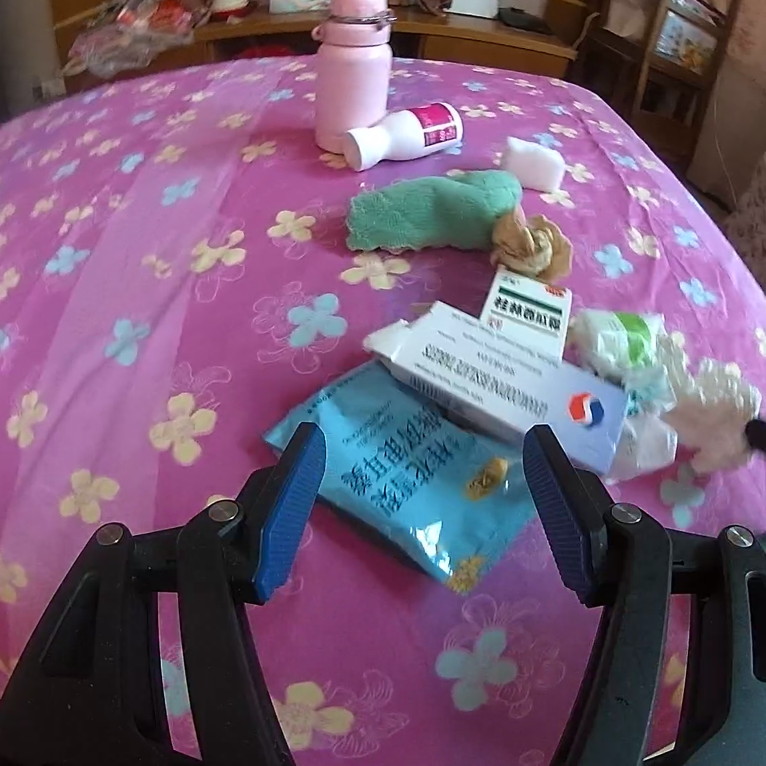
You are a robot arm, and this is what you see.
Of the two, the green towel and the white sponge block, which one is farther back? the white sponge block
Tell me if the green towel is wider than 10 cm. no
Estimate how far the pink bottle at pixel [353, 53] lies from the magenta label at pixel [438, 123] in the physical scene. 10.3 cm
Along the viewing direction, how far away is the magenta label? 34.4 cm
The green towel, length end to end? 11.1 cm
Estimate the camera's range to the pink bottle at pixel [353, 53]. 28.5 cm
